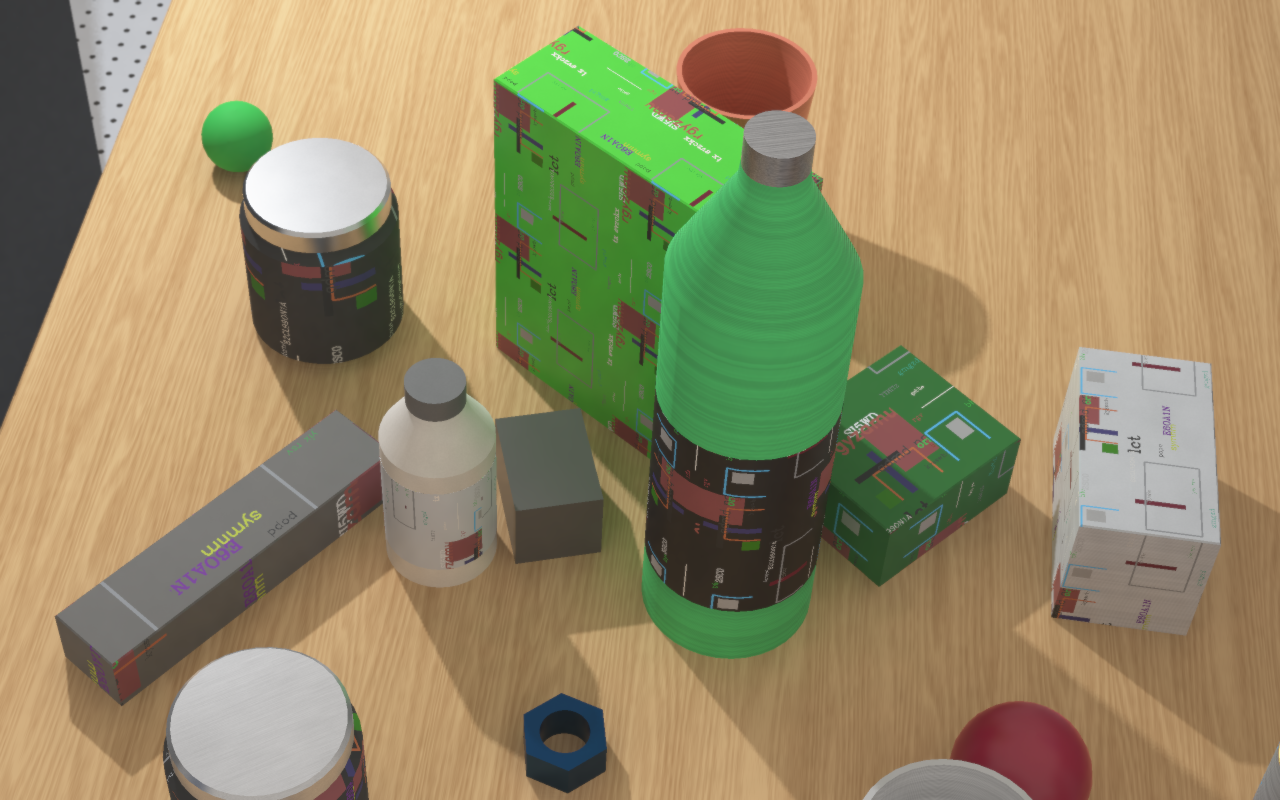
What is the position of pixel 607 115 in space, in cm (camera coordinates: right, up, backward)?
(-1.6, 14.0, -107.7)

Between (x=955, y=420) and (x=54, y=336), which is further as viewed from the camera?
(x=54, y=336)

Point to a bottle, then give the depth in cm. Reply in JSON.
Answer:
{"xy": [438, 478], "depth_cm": 106.0}

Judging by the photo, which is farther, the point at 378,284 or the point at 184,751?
the point at 378,284

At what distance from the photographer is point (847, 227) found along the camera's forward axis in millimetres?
1318

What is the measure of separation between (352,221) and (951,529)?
1.172ft

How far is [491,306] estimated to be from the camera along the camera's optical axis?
49.65 inches

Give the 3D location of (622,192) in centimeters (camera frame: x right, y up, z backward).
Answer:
(-0.9, 10.2, -106.8)

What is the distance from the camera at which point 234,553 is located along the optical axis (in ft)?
3.574

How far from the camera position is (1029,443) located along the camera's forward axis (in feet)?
3.963

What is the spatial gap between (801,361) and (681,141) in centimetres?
17.3

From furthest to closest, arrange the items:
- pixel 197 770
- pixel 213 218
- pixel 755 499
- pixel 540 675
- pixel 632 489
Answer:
pixel 213 218 > pixel 632 489 > pixel 540 675 > pixel 755 499 > pixel 197 770

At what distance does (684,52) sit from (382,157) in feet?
0.704

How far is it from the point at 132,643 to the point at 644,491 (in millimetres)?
284

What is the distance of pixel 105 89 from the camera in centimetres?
239.3

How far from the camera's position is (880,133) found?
1377 millimetres

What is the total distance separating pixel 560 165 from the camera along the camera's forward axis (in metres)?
1.093

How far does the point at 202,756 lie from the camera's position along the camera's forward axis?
0.916 m
